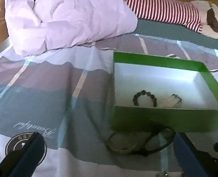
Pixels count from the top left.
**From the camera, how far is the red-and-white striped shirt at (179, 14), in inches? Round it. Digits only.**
38

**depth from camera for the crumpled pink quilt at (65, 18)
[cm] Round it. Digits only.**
58

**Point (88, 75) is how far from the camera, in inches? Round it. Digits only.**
19

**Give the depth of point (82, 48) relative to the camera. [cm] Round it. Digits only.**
60

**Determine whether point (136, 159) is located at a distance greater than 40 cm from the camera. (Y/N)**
N.

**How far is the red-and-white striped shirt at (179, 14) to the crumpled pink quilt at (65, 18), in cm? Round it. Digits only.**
75

